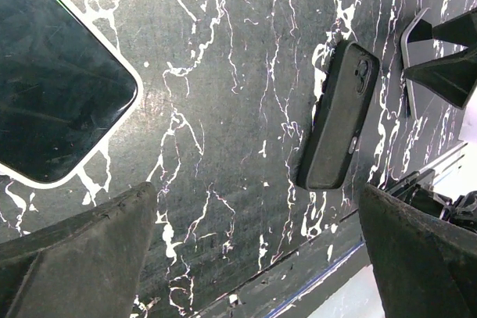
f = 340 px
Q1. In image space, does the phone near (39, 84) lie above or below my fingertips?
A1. above

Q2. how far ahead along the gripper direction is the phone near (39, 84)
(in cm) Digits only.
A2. 3.3

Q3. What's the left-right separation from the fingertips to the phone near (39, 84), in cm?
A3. left: 9.6

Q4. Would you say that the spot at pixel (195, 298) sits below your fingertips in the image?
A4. yes

